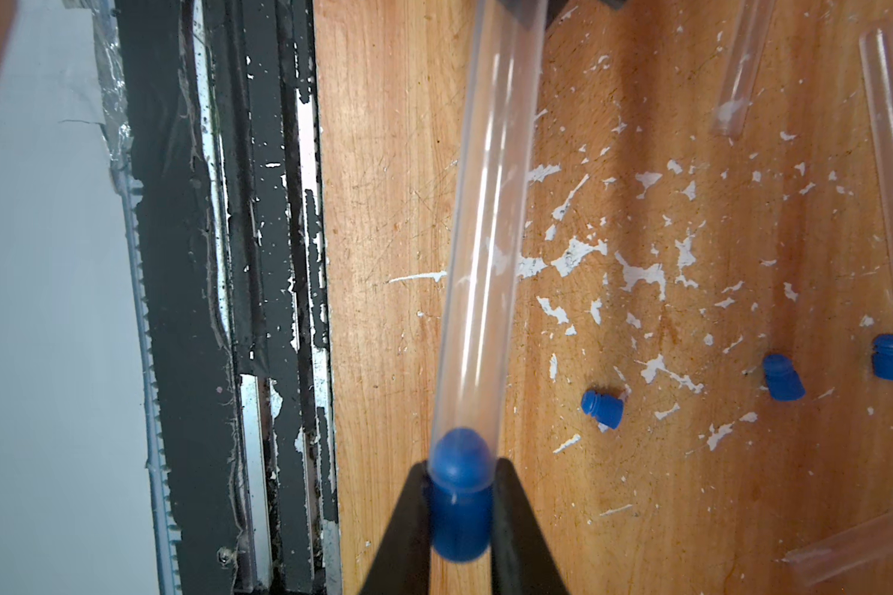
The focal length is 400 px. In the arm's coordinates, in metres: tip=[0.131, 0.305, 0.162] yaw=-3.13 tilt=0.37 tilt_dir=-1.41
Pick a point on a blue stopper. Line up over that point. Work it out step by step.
Blue stopper: at (459, 516)
Going straight down, the gripper lands at: (479, 318)
Error right in the picture ≈ 0.000 m
Error up in the picture ≈ 0.005 m, ignoring height (the point only appears below the landing spot because of the viewpoint)
Picture right, in the arm's axes = (cos(yaw), sin(yaw)) = (cos(-3.13), sin(-3.13)) = (-1.000, -0.012)
Picture up, in the arm's axes = (-sin(yaw), cos(yaw)) = (0.012, -1.000)
Move = error right * picture right + error up * picture up = 0.000 * (-1.000, -0.012) + 0.005 * (0.012, -1.000) = (0.000, -0.005) m
Goal = tip + move = (0.131, 0.305) + (0.000, -0.005) = (0.131, 0.300) m
Distance to move = sqrt(0.000^2 + (-0.005)^2) = 0.005 m
Lined up before moving (within 0.02 m)? 0.005 < 0.02, so yes
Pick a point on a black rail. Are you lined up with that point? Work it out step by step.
Black rail: at (248, 276)
Going straight down, the gripper lands at: (479, 318)
Error right in the picture ≈ -0.145 m
Error up in the picture ≈ 0.021 m
Picture right, in the arm's axes = (cos(yaw), sin(yaw)) = (cos(-3.13), sin(-3.13)) = (-1.000, -0.012)
Picture up, in the arm's axes = (-sin(yaw), cos(yaw)) = (0.012, -1.000)
Move = error right * picture right + error up * picture up = -0.145 * (-1.000, -0.012) + 0.021 * (0.012, -1.000) = (0.145, -0.019) m
Goal = tip + move = (0.131, 0.305) + (0.145, -0.019) = (0.276, 0.286) m
Distance to move = sqrt(0.145^2 + (-0.019)^2) = 0.146 m
Lined up (within 0.02 m)? 0.146 >= 0.02, so no
